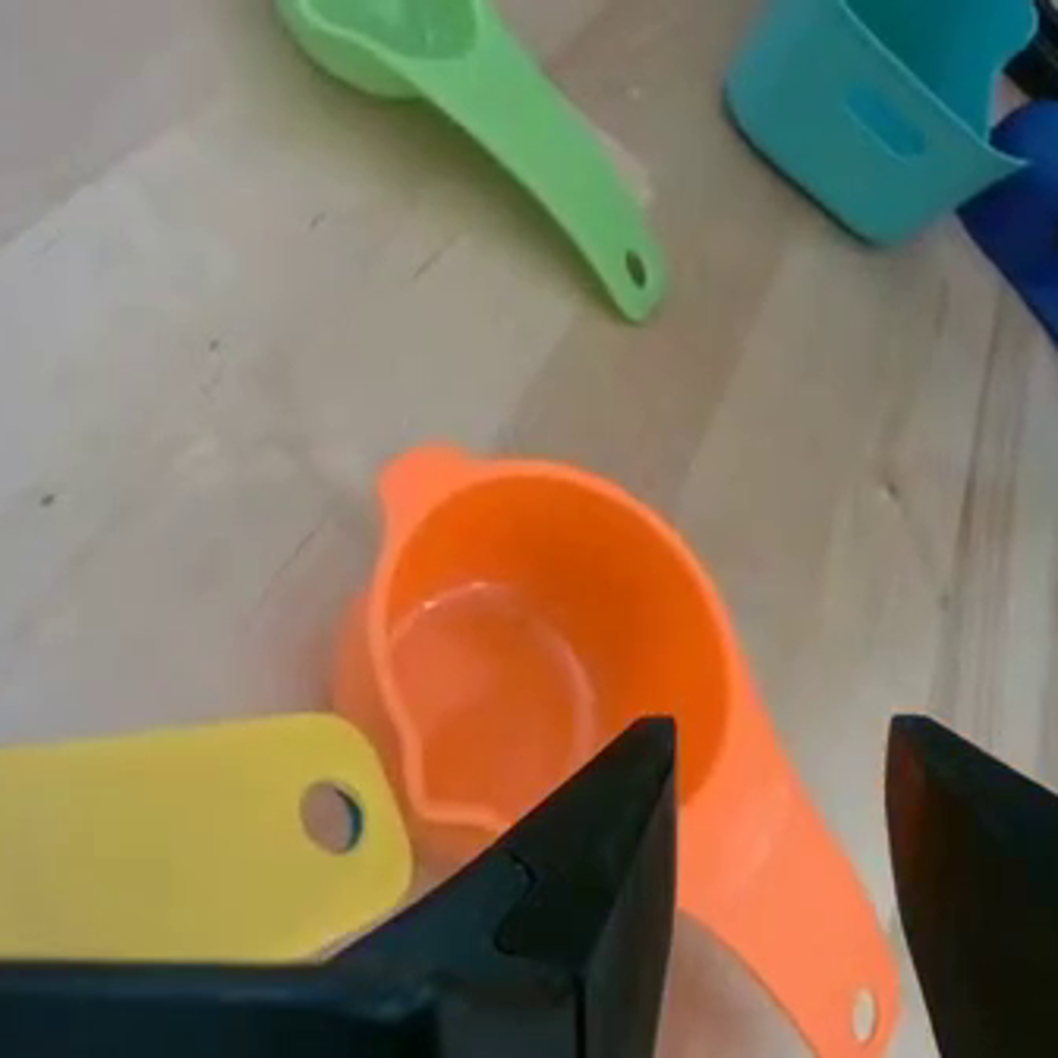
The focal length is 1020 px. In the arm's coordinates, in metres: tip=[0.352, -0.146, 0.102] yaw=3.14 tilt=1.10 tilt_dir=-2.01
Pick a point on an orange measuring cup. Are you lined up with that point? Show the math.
Orange measuring cup: pixel (536, 631)
Where the gripper would land if it went straight down: (372, 944)
Error right in the image ≈ 0.020 m
Error up in the image ≈ 0.065 m
Image right, in the arm's axes = (cos(yaw), sin(yaw)) = (cos(3.14), sin(3.14)) = (-1.000, 0.002)
Image up, in the arm's axes = (-sin(yaw), cos(yaw)) = (-0.002, -1.000)
Move = error right × image right + error up × image up = 0.020 × (-1.000, 0.002) + 0.065 × (-0.002, -1.000) = (-0.020, -0.065) m
New position = tip + move = (0.352, -0.146) + (-0.020, -0.065) = (0.332, -0.211) m
Distance to move = √((-0.020)² + (-0.065)²) = 0.068 m
Lined up (within 0.02 m)? 0.068 ≥ 0.02, so no
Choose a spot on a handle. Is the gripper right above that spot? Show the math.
Handle: pixel (489, 89)
Where the gripper would land if it went straight down: (372, 944)
Error right in the image ≈ -0.019 m, ignoring height (the point only appears right of the landing spot because of the viewpoint)
Error up in the image ≈ 0.200 m
Image right, in the arm's axes = (cos(yaw), sin(yaw)) = (cos(3.14), sin(3.14)) = (-1.000, 0.002)
Image up, in the arm's axes = (-sin(yaw), cos(yaw)) = (-0.002, -1.000)
Move = error right × image right + error up × image up = -0.019 × (-1.000, 0.002) + 0.200 × (-0.002, -1.000) = (0.019, -0.200) m
New position = tip + move = (0.352, -0.146) + (0.019, -0.200) = (0.371, -0.346) m
Distance to move = √(0.019² + (-0.200)²) = 0.201 m
Lined up (within 0.02 m)? 0.201 ≥ 0.02, so no
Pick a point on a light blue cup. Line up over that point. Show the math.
Light blue cup: pixel (858, 89)
Where the gripper would land if it went straight down: (372, 944)
Error right in the image ≈ 0.088 m
Error up in the image ≈ 0.266 m
Image right, in the arm's axes = (cos(yaw), sin(yaw)) = (cos(3.14), sin(3.14)) = (-1.000, 0.002)
Image up, in the arm's axes = (-sin(yaw), cos(yaw)) = (-0.002, -1.000)
Move = error right × image right + error up × image up = 0.088 × (-1.000, 0.002) + 0.266 × (-0.002, -1.000) = (-0.089, -0.266) m
New position = tip + move = (0.352, -0.146) + (-0.089, -0.266) = (0.263, -0.412) m
Distance to move = √((-0.089)² + (-0.266)²) = 0.280 m
Lined up before moving (within 0.02 m)? 0.280 ≥ 0.02, so no
